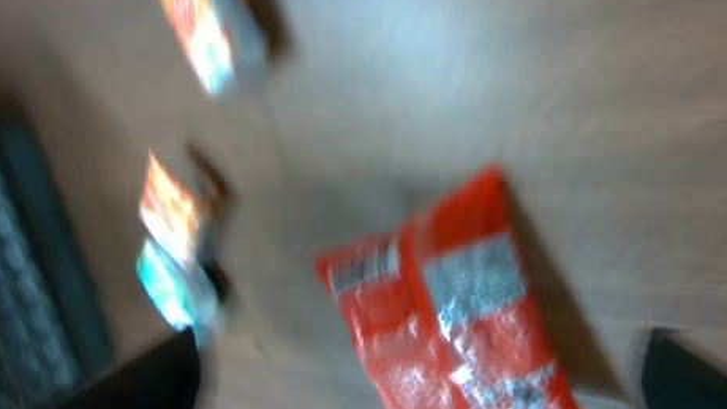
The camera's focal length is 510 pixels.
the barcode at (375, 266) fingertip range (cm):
15.1
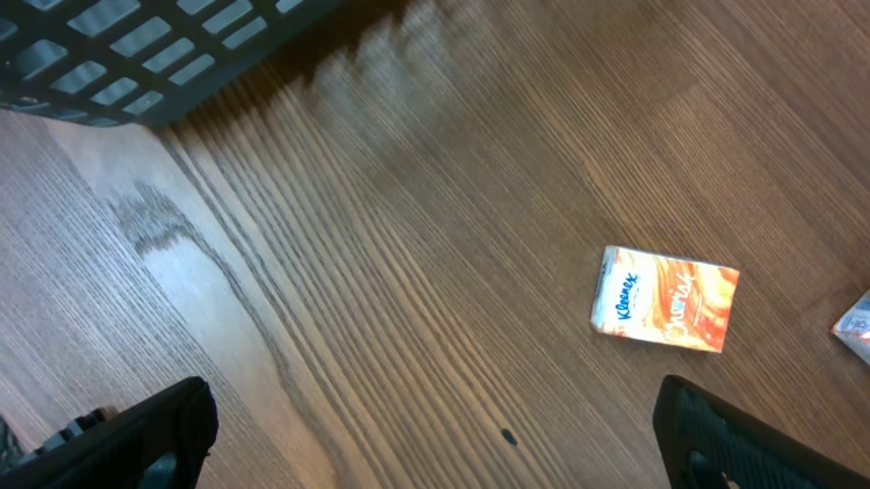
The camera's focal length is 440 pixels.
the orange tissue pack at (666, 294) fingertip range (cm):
21.0
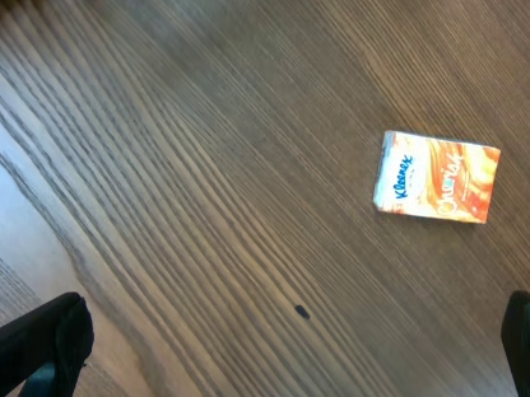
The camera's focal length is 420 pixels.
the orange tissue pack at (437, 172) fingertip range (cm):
19.3
